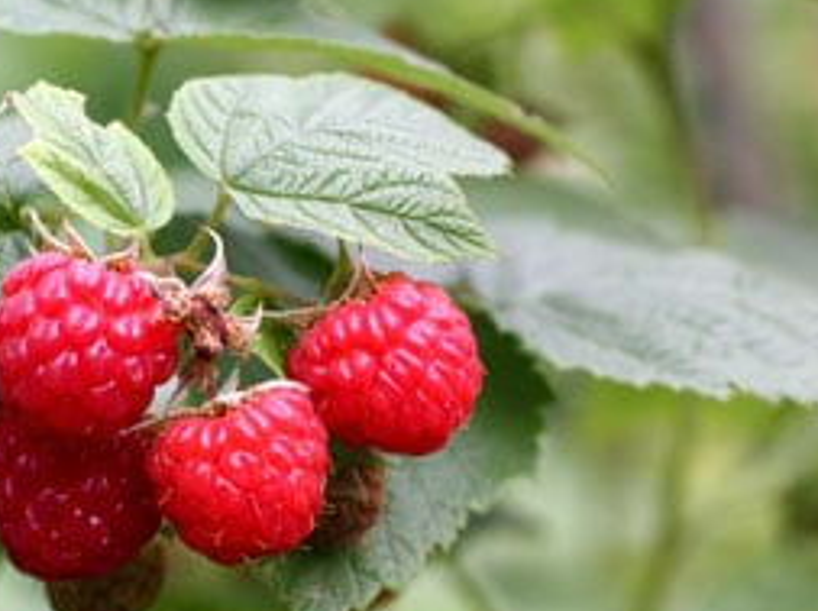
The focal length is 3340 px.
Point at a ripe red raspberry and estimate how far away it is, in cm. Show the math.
Position in the image: (392, 366)
Endpoints: (289, 370), (480, 366)
Apparent size = sqrt((480 - 289)**2 + (370 - 366)**2) = 191 px
Real size ~ 1.9 cm
Depth = focal length * real size / apparent size = 3340 * 1.9 / 191 = 33.2 cm
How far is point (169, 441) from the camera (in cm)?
33.9
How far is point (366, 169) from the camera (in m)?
0.345
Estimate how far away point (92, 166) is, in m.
0.340
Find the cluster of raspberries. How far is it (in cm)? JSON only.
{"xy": [202, 450], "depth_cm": 33.3}
